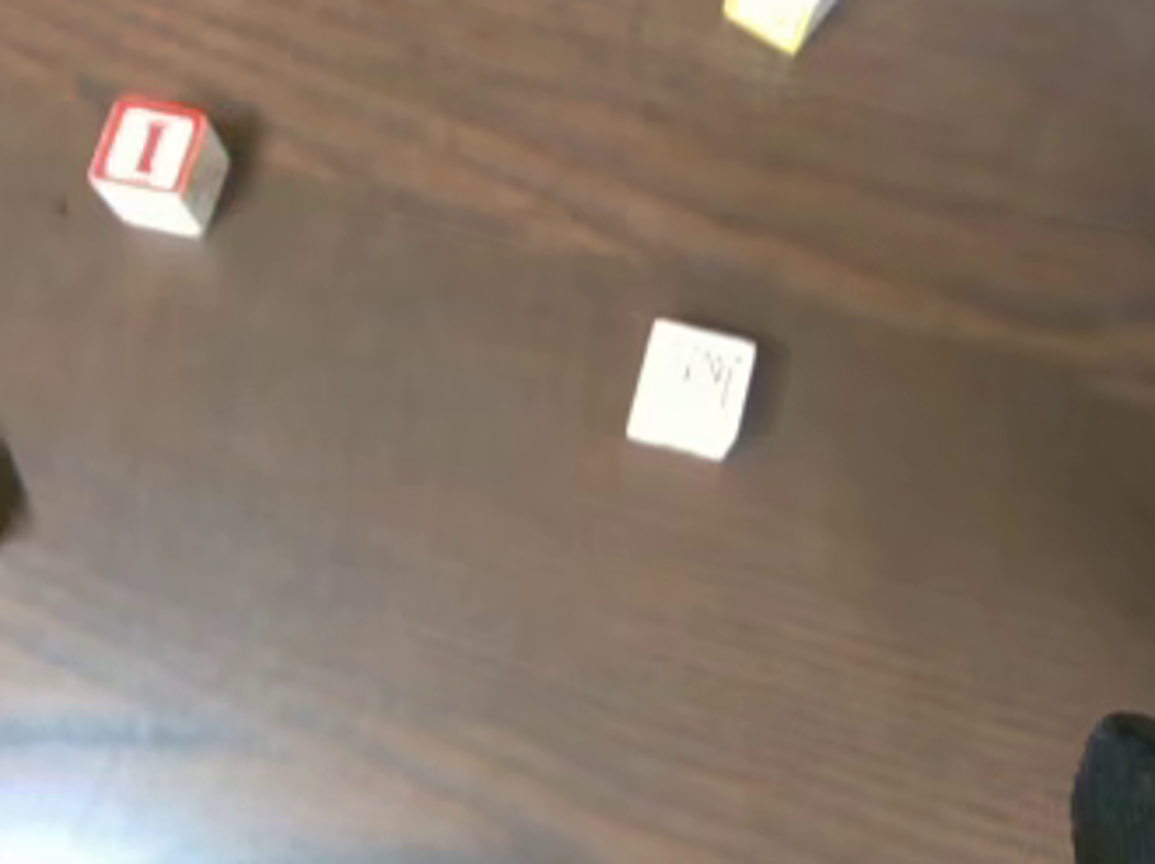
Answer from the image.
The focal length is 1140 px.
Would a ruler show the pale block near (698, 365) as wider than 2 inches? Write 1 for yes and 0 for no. 0
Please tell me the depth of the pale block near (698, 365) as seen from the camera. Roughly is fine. about 13 inches
